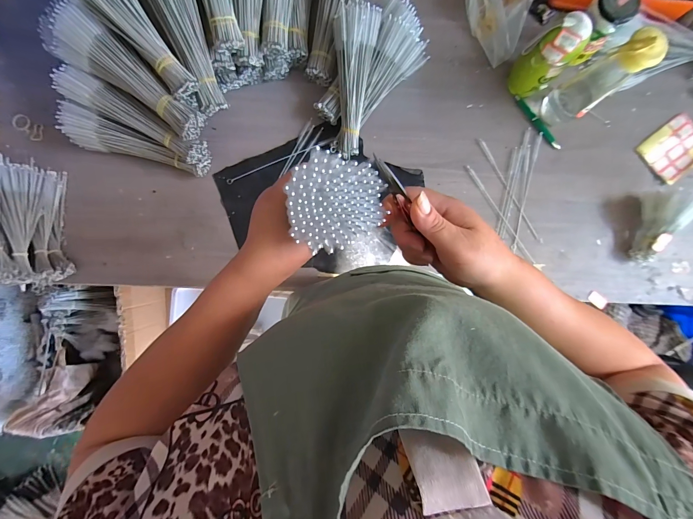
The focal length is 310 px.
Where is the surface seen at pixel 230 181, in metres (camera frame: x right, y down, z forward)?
(-0.230, -0.155, 0.623)

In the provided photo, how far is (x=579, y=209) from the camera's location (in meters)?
0.620

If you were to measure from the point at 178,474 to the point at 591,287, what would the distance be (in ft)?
2.438

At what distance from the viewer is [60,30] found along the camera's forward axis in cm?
47.3

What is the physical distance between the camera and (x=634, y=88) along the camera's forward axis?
2.019 feet

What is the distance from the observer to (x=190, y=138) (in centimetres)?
53.5

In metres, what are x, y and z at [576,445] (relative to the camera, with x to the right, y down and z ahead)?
(0.105, 0.085, 0.143)

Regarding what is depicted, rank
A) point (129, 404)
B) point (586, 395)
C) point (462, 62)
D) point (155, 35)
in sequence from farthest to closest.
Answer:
1. point (462, 62)
2. point (155, 35)
3. point (129, 404)
4. point (586, 395)

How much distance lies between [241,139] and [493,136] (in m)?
0.507

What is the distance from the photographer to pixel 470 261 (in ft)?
0.827

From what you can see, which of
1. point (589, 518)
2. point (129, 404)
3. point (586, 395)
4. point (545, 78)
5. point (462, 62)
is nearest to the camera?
point (589, 518)

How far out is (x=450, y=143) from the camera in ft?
2.051

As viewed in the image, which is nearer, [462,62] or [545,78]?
[545,78]

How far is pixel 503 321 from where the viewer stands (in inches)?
7.91

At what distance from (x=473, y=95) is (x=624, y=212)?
38.2cm

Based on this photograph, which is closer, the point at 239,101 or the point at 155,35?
the point at 155,35

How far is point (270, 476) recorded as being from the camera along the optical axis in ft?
0.527

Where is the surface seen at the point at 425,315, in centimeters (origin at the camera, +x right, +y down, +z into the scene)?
(4.6, 3.3, 18.4)

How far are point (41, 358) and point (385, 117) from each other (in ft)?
3.778

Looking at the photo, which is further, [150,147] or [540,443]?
[150,147]

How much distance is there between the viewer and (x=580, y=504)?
136 millimetres

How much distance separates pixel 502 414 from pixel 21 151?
907 mm

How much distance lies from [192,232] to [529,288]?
0.586 m
